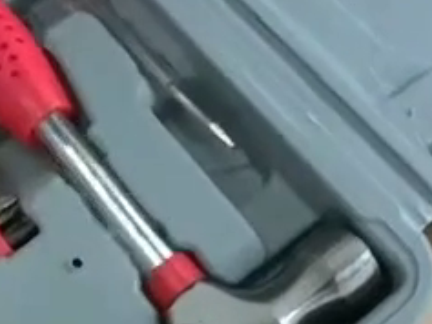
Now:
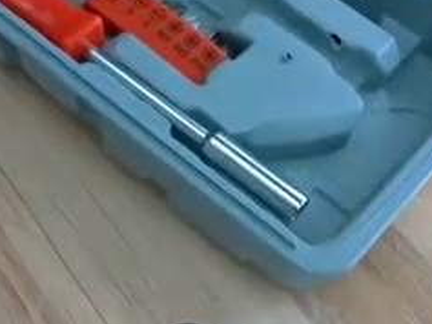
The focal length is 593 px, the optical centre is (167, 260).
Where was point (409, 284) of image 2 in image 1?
out of view
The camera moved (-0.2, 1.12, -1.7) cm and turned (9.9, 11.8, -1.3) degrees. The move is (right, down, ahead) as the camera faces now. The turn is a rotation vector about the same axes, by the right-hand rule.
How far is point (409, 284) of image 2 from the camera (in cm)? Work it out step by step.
In image 1: out of view, so can't triangulate
Estimated depth ≈ 17.8 cm
